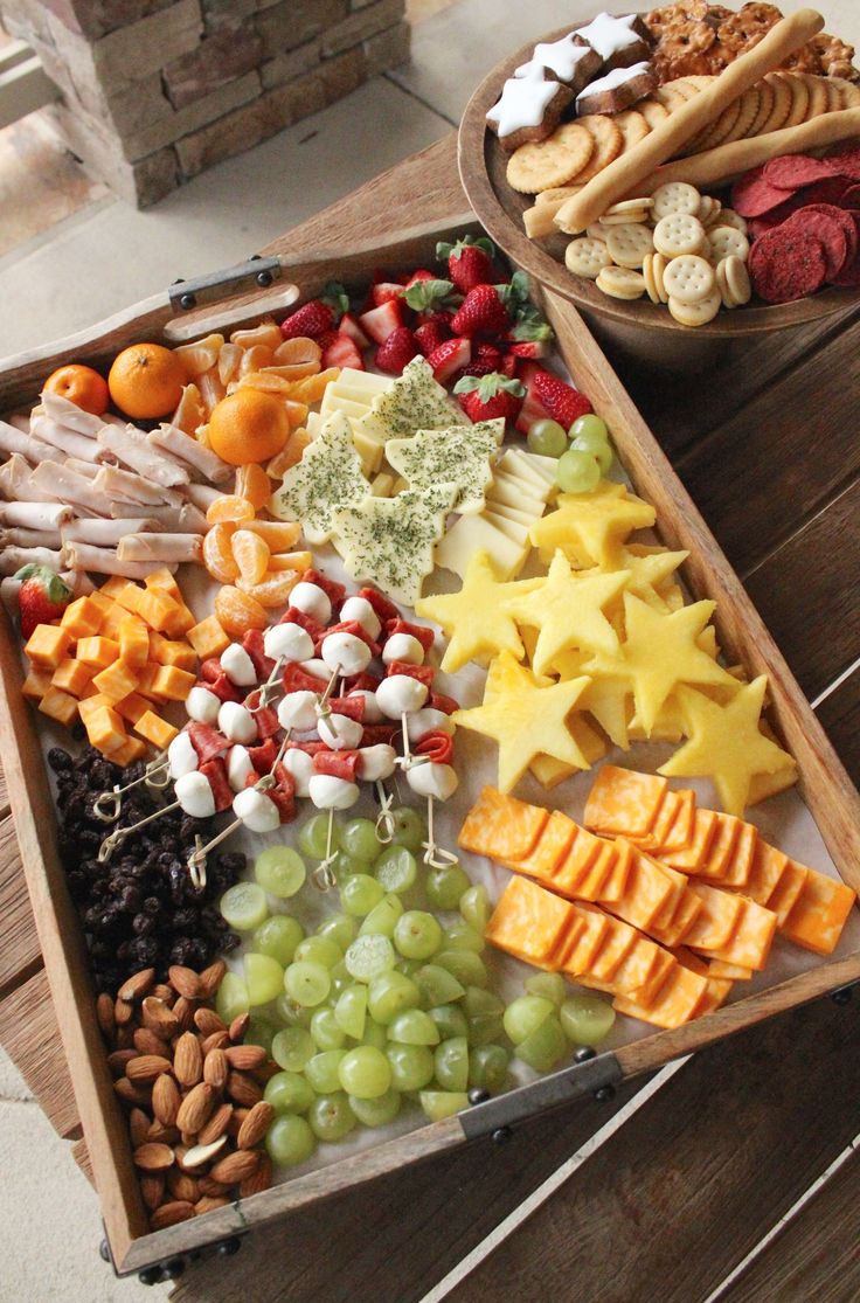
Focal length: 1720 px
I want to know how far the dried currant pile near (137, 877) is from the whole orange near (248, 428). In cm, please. 27.9 centimetres
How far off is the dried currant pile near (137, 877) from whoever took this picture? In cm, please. 89.4 centimetres
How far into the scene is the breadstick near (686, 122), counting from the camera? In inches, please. 37.3 inches
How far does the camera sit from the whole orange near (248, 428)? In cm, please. 101.2 centimetres
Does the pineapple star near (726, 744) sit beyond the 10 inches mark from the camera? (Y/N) Y
